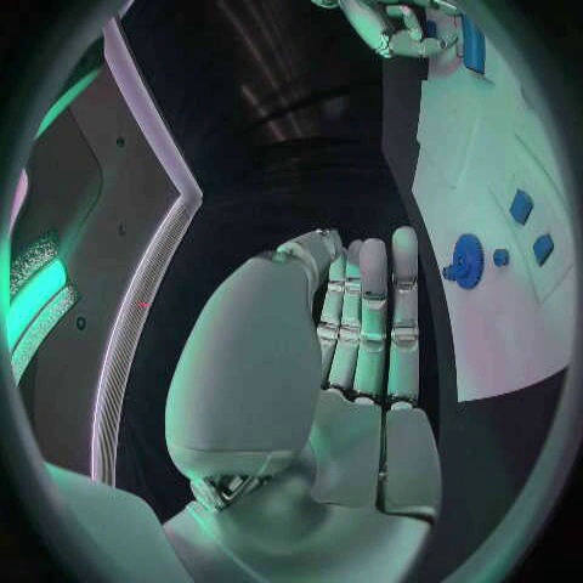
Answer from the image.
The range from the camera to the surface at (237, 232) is 3.8 feet.
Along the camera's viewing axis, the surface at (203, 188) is 5.6 feet out.
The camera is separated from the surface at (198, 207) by 5.3 feet.
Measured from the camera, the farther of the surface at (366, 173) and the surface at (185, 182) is the surface at (185, 182).
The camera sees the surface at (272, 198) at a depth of 3.8 feet.
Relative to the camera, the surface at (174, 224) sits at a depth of 4.5 feet.
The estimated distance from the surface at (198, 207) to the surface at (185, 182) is 0.9 feet.
